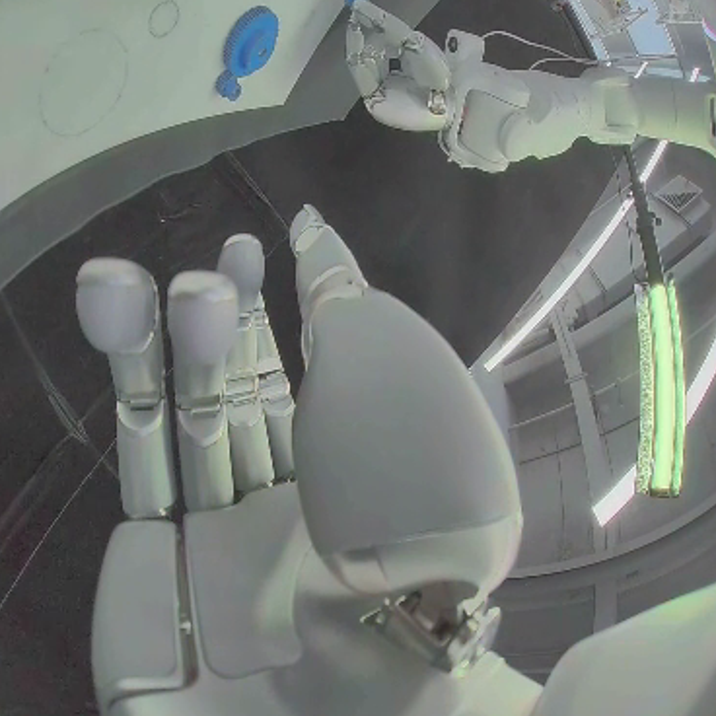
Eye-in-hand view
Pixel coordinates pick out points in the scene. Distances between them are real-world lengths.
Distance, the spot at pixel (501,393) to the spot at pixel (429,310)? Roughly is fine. approximately 1872mm
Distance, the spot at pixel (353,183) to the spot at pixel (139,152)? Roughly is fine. approximately 855mm
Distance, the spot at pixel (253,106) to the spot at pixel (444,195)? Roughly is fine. approximately 851mm
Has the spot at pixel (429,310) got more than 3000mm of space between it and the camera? no
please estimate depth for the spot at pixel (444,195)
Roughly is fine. approximately 919mm
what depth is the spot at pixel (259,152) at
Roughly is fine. approximately 784mm
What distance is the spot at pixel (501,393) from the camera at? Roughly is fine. approximately 2549mm
